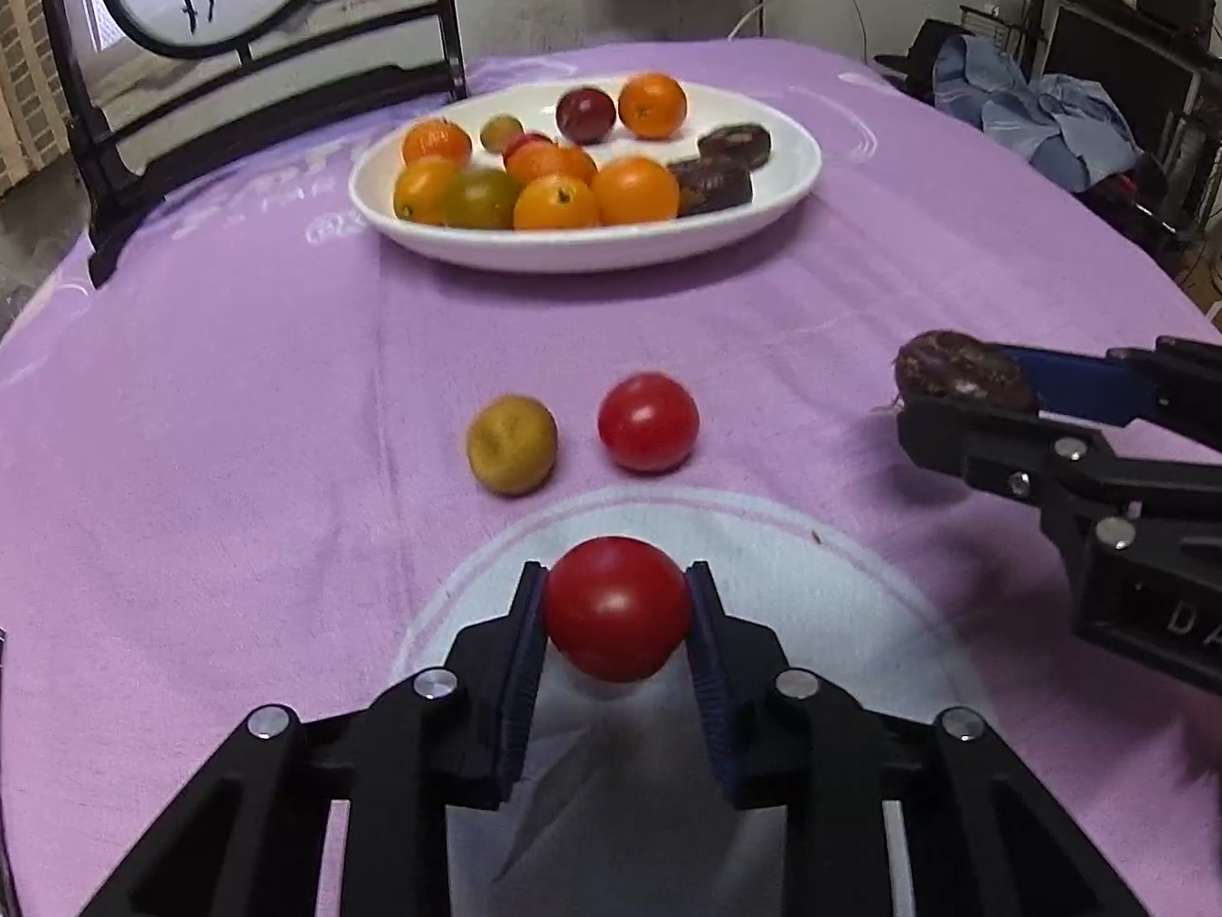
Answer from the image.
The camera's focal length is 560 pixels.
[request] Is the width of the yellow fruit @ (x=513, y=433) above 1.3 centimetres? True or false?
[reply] True
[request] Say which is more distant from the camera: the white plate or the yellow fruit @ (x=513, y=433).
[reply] My answer is the white plate.
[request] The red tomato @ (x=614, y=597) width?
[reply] The red tomato @ (x=614, y=597): about 2.9 centimetres.
